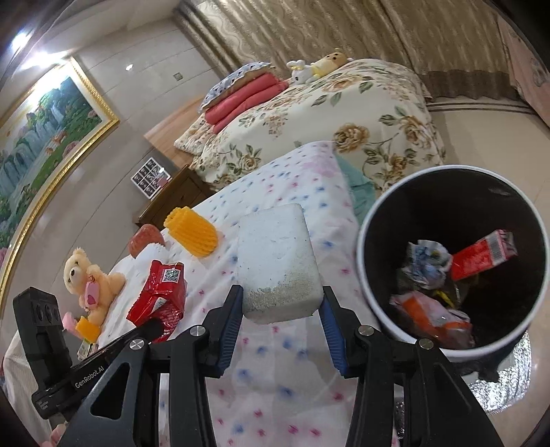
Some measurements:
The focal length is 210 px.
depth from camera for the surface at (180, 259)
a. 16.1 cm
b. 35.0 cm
b
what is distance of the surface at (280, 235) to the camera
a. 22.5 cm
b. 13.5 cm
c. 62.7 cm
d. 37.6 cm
b
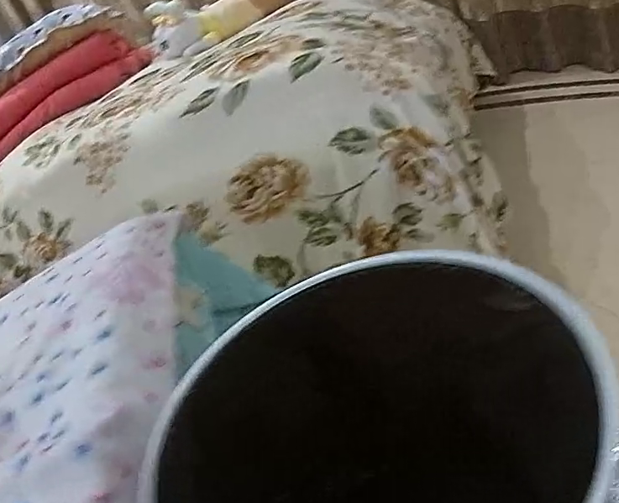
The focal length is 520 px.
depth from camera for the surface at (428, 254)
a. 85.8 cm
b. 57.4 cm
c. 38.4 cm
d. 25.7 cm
d
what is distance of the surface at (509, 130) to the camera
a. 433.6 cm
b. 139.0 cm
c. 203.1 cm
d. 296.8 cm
b
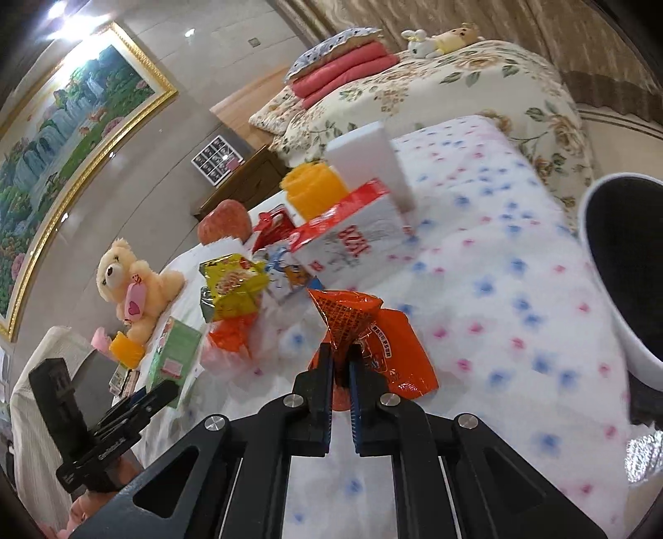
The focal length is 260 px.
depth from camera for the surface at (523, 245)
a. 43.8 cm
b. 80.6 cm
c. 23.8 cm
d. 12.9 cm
d
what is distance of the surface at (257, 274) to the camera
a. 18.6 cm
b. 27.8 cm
a
